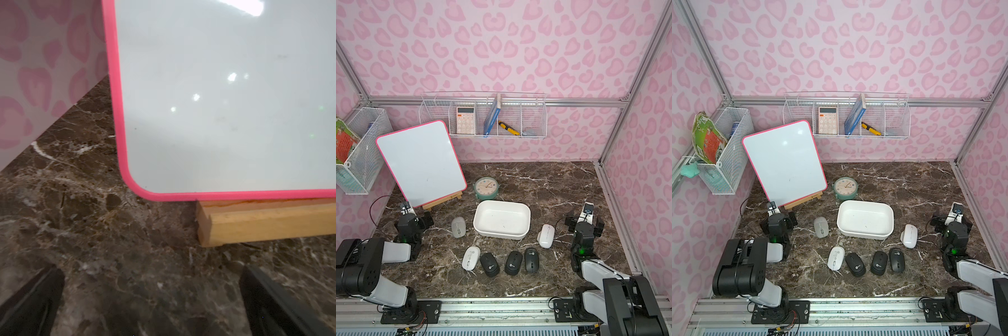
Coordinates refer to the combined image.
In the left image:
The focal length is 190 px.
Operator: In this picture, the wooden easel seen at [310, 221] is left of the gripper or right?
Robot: right
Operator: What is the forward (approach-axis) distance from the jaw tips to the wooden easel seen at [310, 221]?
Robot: 2.3 centimetres
